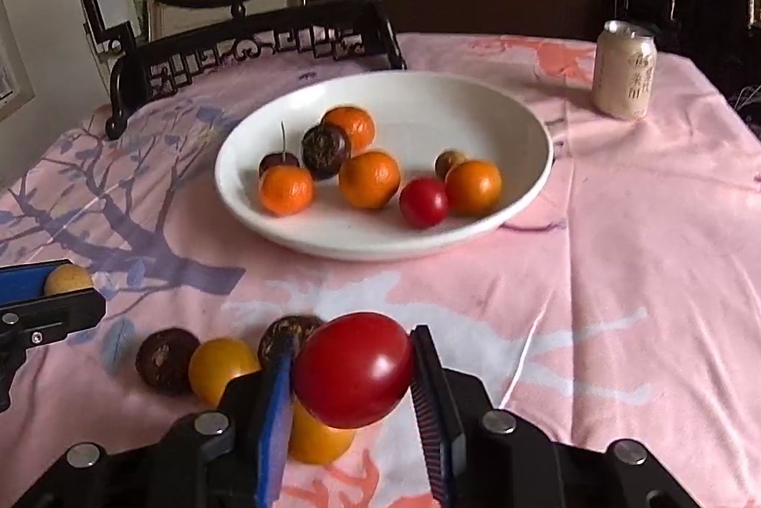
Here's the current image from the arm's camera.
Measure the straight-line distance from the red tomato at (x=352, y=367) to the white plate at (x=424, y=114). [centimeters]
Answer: 33.5 cm
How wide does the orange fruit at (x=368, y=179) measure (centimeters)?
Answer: 4.1 cm
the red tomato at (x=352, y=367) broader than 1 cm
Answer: yes
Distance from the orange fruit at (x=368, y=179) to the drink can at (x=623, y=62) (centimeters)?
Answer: 28.5 cm
